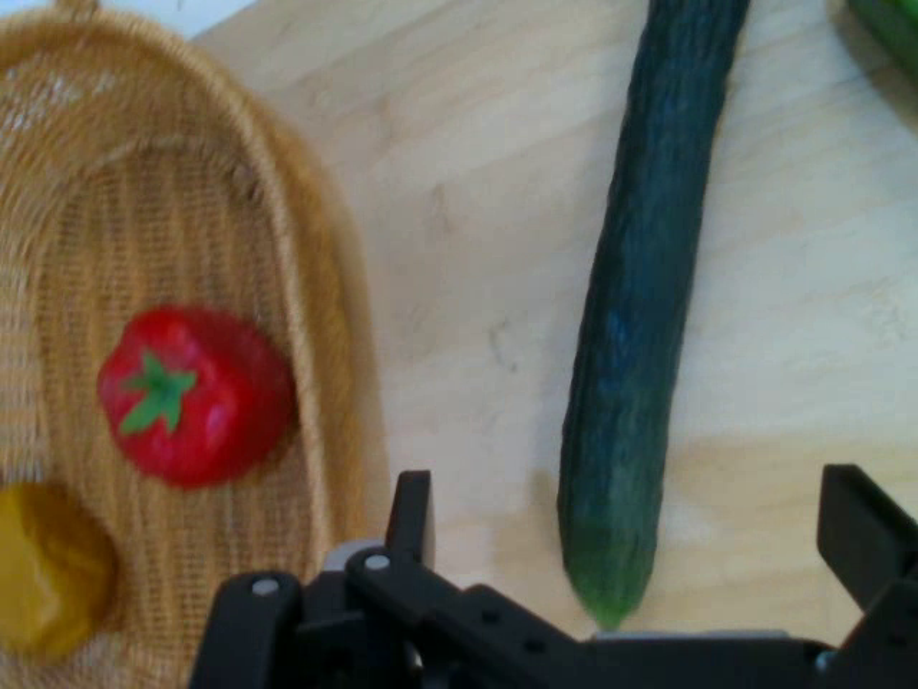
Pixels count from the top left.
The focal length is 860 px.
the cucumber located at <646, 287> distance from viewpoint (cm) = 31.6
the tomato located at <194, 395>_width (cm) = 7.8
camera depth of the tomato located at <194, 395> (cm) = 35.5
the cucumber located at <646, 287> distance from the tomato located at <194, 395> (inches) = 7.3
